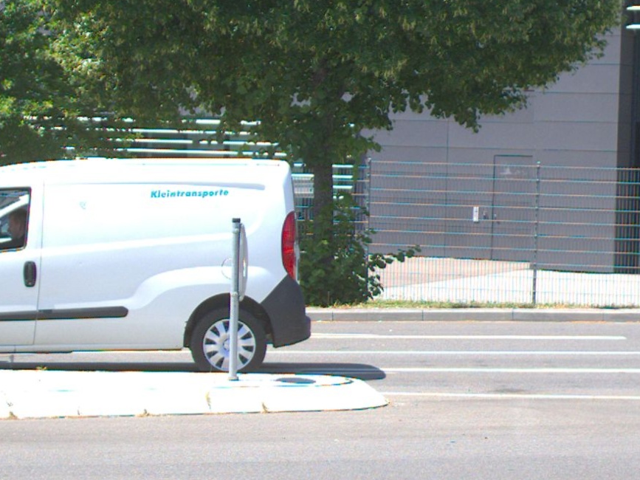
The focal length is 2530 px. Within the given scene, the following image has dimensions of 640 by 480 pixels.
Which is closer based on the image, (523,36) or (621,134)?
(523,36)

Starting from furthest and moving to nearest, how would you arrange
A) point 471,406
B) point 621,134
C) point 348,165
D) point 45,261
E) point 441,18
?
1. point 621,134
2. point 348,165
3. point 441,18
4. point 45,261
5. point 471,406

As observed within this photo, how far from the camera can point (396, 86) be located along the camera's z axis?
3318 cm

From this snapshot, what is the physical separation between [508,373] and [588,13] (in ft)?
30.2

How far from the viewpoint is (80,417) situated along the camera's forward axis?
18.1m

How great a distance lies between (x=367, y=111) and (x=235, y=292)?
12.2 metres

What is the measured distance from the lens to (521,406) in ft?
64.4

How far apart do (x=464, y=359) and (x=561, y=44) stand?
8371 mm

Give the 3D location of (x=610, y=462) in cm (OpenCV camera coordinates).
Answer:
(185, 141, 1603)

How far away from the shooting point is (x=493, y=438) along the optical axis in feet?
56.9

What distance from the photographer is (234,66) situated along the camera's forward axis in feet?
101

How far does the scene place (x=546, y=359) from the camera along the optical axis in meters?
23.7

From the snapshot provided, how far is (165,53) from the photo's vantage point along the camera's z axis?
1181 inches

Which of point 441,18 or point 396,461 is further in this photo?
point 441,18

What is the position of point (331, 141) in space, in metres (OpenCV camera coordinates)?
(0.15, -1.19, 30.91)

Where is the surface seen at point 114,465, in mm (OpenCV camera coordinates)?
(-1272, 1383, 15607)

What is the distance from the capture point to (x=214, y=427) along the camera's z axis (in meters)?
18.1

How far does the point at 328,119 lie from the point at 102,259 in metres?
10.2

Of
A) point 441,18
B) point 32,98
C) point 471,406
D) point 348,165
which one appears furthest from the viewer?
point 32,98

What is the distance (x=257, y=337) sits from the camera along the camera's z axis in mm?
21323

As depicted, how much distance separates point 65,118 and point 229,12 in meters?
11.7

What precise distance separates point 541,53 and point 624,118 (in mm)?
24624
